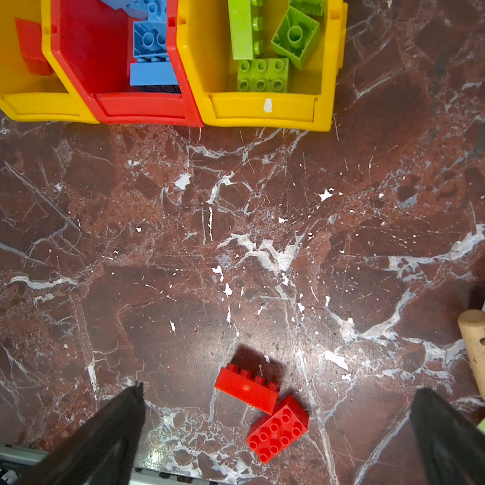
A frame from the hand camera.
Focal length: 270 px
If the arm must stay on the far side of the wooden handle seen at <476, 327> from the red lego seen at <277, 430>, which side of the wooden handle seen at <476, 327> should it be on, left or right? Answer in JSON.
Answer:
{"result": "right"}
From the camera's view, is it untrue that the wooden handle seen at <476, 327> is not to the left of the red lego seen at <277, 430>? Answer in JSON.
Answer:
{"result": "no"}
